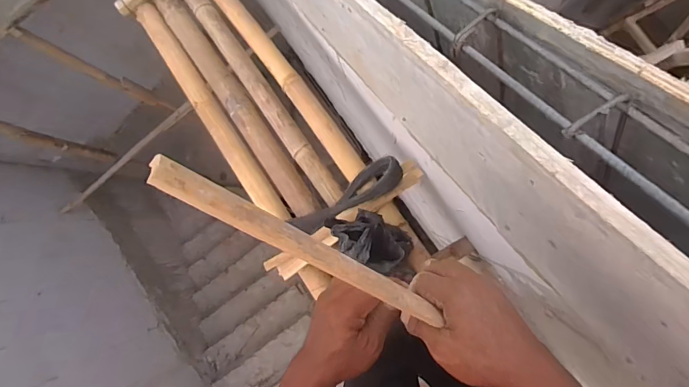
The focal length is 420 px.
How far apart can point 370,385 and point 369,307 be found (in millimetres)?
326

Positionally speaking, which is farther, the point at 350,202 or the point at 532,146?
the point at 350,202

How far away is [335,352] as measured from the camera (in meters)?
0.373

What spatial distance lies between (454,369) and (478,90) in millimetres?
254

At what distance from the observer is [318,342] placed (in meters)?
0.388

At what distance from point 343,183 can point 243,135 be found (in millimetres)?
366

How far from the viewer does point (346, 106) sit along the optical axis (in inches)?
80.58

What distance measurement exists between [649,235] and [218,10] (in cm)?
144.5

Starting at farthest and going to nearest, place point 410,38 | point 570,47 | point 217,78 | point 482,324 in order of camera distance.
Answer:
point 217,78
point 410,38
point 570,47
point 482,324

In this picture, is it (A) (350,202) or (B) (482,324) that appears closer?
(B) (482,324)

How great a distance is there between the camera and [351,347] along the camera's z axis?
1.229ft

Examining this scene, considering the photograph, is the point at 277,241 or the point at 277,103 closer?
the point at 277,241

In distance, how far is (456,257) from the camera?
4.503ft

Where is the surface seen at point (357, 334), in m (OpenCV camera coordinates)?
(0.012, 0.128, 0.378)

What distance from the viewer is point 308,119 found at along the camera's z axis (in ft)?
4.362

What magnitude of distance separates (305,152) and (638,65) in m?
1.034

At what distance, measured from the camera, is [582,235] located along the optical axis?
0.369 meters

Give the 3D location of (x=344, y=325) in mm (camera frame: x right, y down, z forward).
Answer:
(0, 117, 372)

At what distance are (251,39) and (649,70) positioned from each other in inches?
47.67

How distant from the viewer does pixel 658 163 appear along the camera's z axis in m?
0.404

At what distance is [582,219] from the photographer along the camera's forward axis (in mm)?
346

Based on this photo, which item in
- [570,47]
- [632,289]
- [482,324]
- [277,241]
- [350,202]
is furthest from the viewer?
[350,202]

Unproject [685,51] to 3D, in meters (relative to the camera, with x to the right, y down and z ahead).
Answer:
(1.283, -0.535, 1.572)
